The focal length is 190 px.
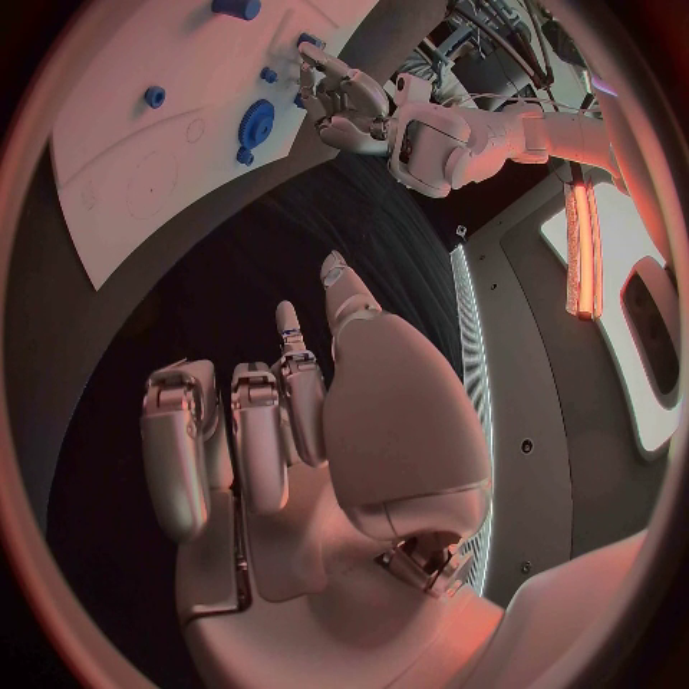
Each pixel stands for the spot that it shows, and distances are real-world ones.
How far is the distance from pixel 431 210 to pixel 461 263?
2.442ft

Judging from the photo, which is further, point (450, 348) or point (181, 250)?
point (450, 348)

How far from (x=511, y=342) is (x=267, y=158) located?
193.3 centimetres

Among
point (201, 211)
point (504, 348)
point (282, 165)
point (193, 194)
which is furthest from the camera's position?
point (504, 348)

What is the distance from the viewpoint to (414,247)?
1610mm

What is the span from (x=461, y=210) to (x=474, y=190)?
315 millimetres

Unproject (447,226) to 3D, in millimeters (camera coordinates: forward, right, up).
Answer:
(2390, 1591, 1390)

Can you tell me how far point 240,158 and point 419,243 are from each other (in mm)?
1930

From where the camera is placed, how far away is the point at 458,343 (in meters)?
1.700

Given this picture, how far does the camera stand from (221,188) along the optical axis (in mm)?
242

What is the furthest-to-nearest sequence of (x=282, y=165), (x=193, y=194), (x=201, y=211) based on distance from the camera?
(x=282, y=165) > (x=201, y=211) > (x=193, y=194)

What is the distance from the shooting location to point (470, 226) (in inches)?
90.32

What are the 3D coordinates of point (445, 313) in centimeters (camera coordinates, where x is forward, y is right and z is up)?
(166.9, 101.4, 23.1)

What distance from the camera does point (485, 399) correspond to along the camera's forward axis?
1.284m

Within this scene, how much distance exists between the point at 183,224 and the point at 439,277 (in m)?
2.166

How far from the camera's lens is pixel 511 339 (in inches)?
50.90

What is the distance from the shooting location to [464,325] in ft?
5.882

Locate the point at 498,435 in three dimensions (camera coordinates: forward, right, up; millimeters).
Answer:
(1082, 1183, -544)

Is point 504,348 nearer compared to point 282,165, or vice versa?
point 282,165

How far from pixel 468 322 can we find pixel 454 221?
55.43 inches

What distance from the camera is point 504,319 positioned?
4.697 ft

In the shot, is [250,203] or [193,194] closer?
[193,194]

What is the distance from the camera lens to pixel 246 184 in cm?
29.8
